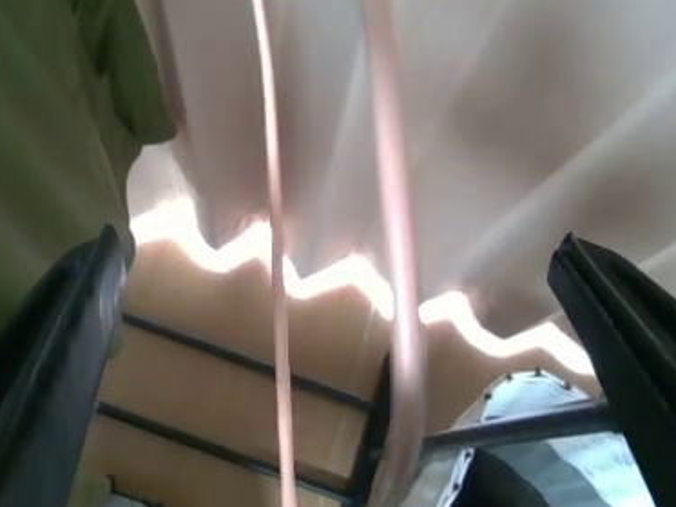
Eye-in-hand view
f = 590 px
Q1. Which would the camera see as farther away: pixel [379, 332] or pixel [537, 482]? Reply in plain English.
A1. Of pixel [379, 332] and pixel [537, 482], the one sitting further away is pixel [379, 332].

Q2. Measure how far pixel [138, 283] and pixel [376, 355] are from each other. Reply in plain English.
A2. Pixel [138, 283] and pixel [376, 355] sit about 41.8 centimetres from each other.

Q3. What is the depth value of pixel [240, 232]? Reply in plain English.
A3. Along the camera's viewing axis, pixel [240, 232] is 98.8 centimetres out.

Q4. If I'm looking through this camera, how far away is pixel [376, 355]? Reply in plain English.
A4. The scene depth at pixel [376, 355] is 101.9 centimetres.

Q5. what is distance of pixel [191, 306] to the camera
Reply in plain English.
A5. The camera is separated from pixel [191, 306] by 97.0 centimetres.

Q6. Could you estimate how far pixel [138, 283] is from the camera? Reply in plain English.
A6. Pixel [138, 283] appears at a camera distance of 95.9 centimetres.

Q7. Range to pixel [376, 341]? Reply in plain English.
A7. Pixel [376, 341] appears at a camera distance of 102.3 centimetres.

